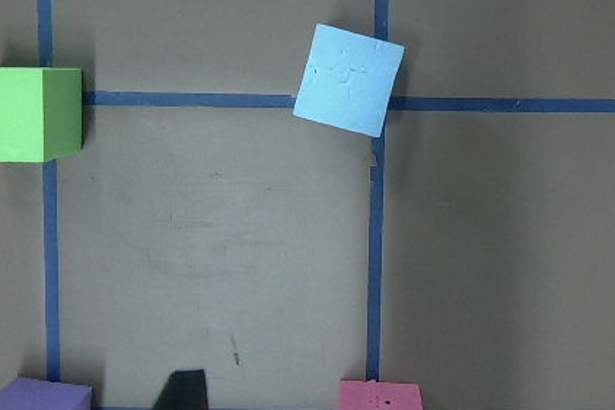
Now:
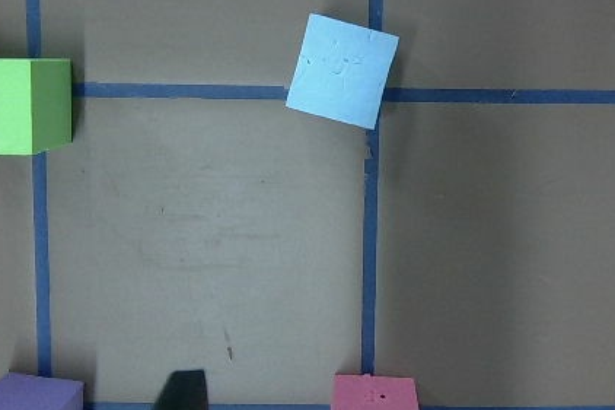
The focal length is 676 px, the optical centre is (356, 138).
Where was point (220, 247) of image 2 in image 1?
[228, 253]
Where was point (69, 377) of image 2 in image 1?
[77, 382]
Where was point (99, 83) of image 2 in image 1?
[109, 92]
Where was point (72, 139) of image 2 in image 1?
[82, 147]
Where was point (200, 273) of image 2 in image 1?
[207, 279]
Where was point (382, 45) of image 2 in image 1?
[388, 55]
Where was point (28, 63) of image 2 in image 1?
[40, 72]
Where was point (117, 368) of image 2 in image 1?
[125, 373]
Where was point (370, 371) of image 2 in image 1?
[376, 377]
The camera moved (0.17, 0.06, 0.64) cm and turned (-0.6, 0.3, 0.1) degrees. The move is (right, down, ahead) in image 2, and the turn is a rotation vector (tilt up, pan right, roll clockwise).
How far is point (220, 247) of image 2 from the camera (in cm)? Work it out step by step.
Same point in image 1: (228, 253)
Lens distortion: small
With the camera's turn undone = (228, 253) rotated by (0.6, -0.3, -0.1) degrees = (225, 246)
Disparity in x = 225 - 220 = 5 px, too small to triangulate
Estimated depth ≈ 48.9 cm
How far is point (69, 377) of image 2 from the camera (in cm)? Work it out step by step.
Same point in image 1: (77, 382)
Lens distortion: small
With the camera's turn undone = (77, 382) rotated by (0.6, -0.3, -0.1) degrees = (74, 375)
Disparity in x = 74 - 69 = 5 px, too small to triangulate
Estimated depth ≈ 49.9 cm
